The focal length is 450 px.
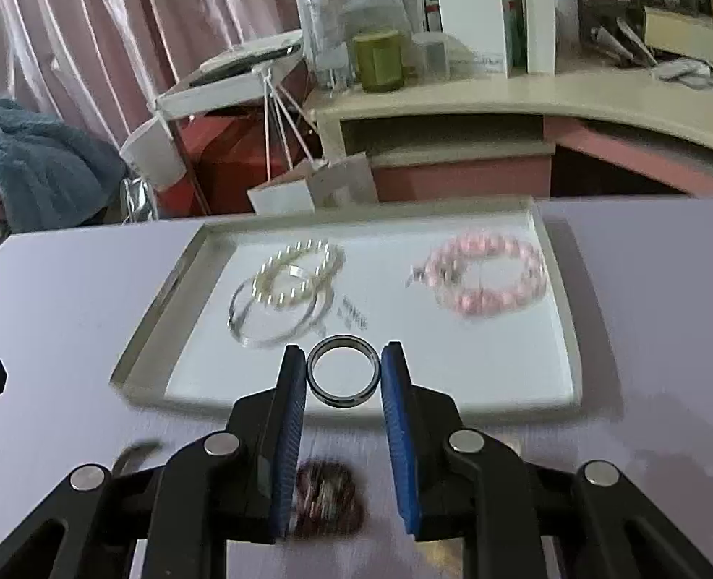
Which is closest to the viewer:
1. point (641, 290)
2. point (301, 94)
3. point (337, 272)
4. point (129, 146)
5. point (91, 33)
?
point (641, 290)

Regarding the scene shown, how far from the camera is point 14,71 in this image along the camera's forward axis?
96.5cm

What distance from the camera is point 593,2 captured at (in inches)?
26.11

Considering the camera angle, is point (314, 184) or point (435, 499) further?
point (314, 184)

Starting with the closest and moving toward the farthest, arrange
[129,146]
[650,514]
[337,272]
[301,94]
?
[650,514]
[337,272]
[129,146]
[301,94]

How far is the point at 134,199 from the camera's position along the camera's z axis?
34.19 inches

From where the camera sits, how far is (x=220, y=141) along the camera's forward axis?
763mm

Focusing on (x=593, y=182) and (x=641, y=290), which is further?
(x=593, y=182)

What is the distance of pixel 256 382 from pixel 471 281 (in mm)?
169

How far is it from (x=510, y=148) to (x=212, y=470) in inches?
27.96

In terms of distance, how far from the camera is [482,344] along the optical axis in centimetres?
27.8

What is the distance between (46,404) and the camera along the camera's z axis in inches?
11.93

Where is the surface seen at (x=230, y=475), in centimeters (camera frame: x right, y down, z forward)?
(-2.3, 3.5, 7.6)

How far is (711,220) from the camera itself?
0.307 metres

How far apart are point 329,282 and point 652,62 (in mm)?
738

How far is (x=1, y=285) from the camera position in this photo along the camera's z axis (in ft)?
1.522

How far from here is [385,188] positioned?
74.9cm

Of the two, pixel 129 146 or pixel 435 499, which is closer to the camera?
pixel 435 499

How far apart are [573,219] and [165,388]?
13.90 inches

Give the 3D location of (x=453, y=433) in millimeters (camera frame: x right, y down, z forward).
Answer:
(19, 29, 84)

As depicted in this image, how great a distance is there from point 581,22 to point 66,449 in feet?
3.366

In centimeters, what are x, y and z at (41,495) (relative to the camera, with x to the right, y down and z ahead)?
(-22.3, 15.6, 23.8)

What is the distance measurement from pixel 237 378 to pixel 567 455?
21.6cm
